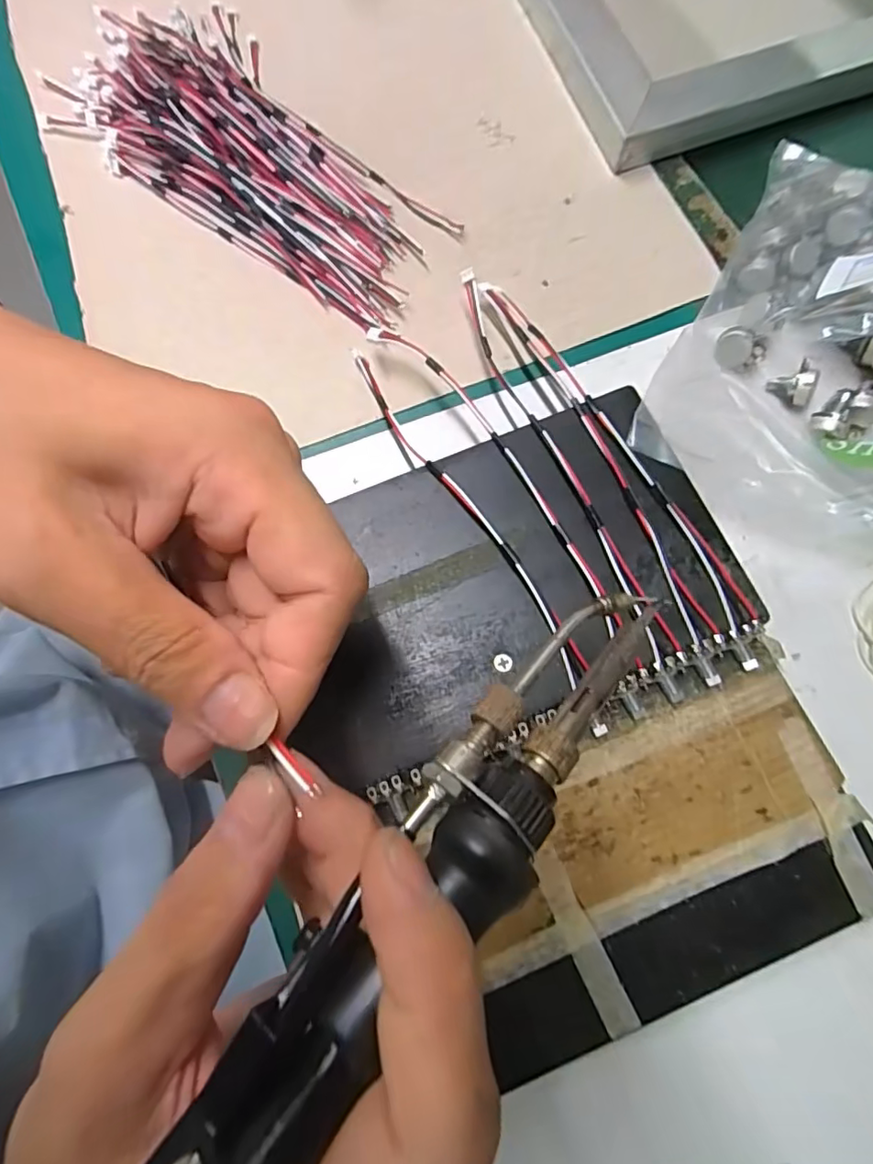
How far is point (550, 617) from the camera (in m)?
0.235
